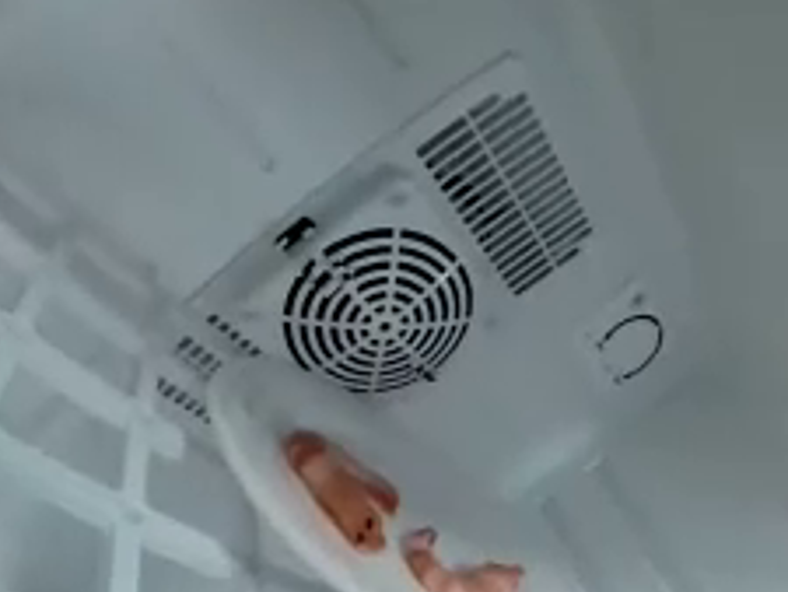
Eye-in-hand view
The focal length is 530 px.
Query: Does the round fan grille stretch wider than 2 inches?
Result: Yes.
